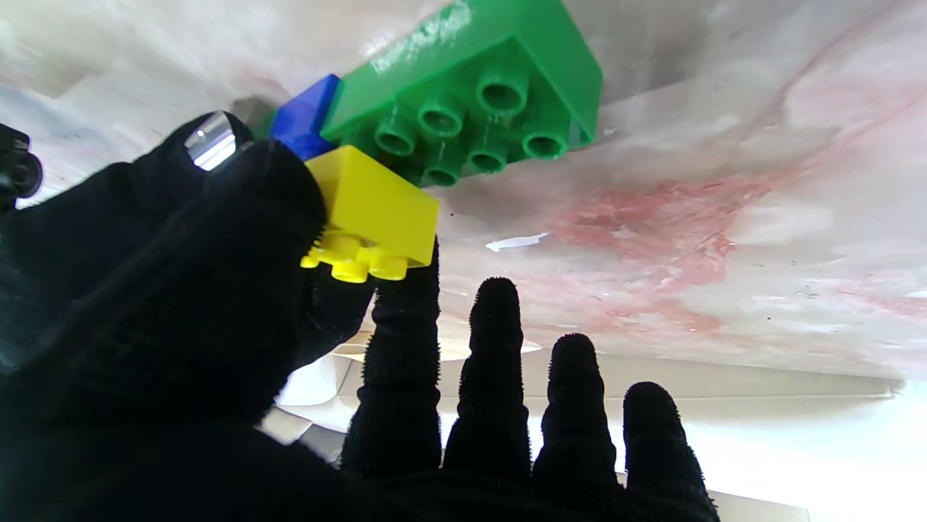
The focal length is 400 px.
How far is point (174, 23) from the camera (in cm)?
10.0
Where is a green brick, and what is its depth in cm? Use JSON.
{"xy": [470, 94], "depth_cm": 8.1}
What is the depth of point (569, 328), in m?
0.379
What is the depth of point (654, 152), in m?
0.115
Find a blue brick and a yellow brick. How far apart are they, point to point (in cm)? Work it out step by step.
Blue brick: pixel (305, 120), depth ~ 10.6 cm
Yellow brick: pixel (373, 209), depth ~ 9.6 cm
Difference in the image plane ~ 3.3 cm
Depth difference = 10.6 - 9.6 = 1.0 cm
Total distance = sqrt(difference in the image plane**2 + depth difference**2) = sqrt(3.3**2 + 1.0**2) = 3.4 cm
